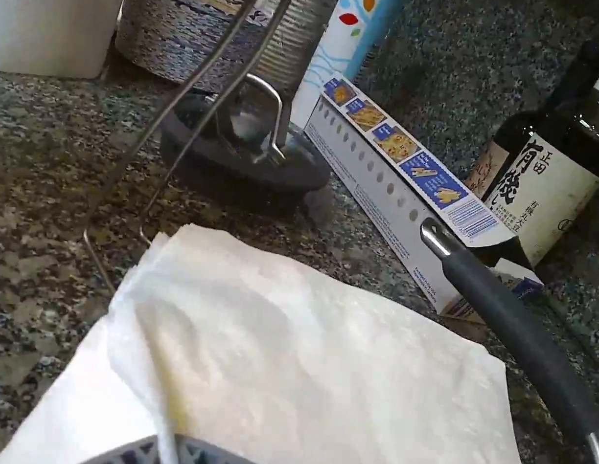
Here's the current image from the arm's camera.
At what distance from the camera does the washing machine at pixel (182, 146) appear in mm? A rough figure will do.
not in frame

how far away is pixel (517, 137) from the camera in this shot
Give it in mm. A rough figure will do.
approximately 470 mm

